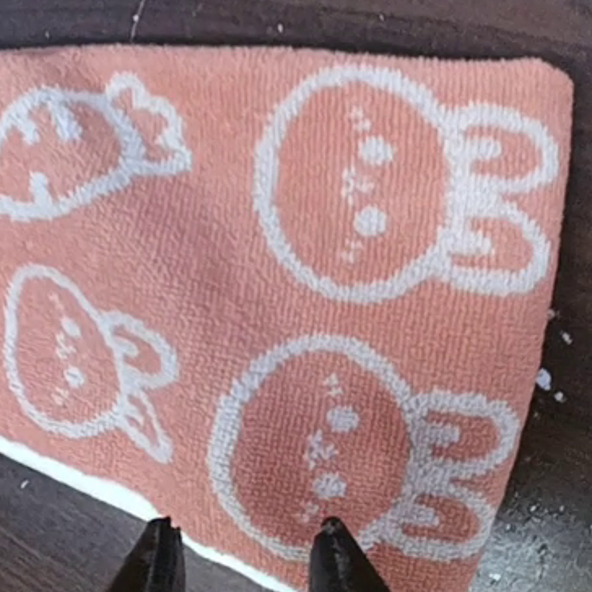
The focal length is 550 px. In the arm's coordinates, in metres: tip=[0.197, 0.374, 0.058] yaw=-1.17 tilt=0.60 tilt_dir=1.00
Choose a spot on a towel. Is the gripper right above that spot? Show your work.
Towel: pixel (230, 287)
Spot straight below the gripper: (282, 500)
Offset right in the image ≈ -0.012 m
Offset up in the image ≈ 0.048 m
Image right, in the arm's axes = (cos(yaw), sin(yaw)) = (cos(-1.17), sin(-1.17)) = (0.390, -0.921)
Image up, in the arm's axes = (-sin(yaw), cos(yaw)) = (0.921, 0.390)
Move = offset right × image right + offset up × image up = -0.012 × (0.390, -0.921) + 0.048 × (0.921, 0.390) = (0.040, 0.030) m
Goal = tip + move = (0.197, 0.374) + (0.040, 0.030) = (0.237, 0.404) m
Distance to move = √(0.040² + 0.030²) = 0.050 m
Lined up (within 0.02 m)? 0.050 ≥ 0.02, so no
